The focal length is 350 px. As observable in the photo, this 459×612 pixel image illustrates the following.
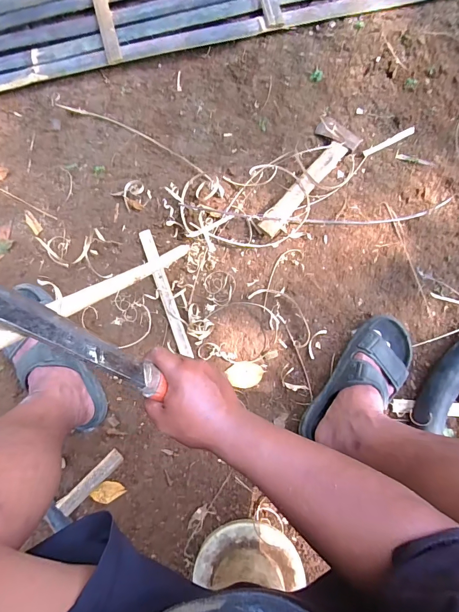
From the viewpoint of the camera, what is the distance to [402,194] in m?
0.706

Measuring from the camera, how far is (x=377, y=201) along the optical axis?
70.5 centimetres

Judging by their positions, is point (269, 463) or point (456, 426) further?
point (456, 426)

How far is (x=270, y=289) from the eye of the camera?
0.691 m

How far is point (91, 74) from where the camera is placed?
0.726m

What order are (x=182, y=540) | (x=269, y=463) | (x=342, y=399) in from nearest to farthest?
(x=269, y=463), (x=342, y=399), (x=182, y=540)

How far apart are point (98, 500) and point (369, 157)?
2.794 feet

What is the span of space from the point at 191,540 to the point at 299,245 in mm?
594

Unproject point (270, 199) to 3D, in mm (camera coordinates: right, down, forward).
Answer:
(84, -214, 709)

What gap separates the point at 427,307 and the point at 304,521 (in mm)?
527

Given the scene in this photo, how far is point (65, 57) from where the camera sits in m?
0.713

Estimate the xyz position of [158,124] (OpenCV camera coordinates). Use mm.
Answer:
(-148, -376, 726)

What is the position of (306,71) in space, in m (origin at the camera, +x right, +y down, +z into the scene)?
(0.158, -0.482, 0.723)

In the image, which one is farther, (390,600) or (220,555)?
(220,555)

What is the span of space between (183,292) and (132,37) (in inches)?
20.81

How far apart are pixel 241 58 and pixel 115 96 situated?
27.0cm

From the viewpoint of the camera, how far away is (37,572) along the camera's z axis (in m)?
0.308

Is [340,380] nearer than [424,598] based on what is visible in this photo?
No

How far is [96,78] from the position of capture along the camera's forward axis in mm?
726

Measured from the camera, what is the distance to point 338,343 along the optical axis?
690 mm

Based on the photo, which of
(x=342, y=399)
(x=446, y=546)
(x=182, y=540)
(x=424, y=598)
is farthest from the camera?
(x=182, y=540)

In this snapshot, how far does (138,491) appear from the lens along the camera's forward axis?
25.82 inches

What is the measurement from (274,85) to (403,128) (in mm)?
278
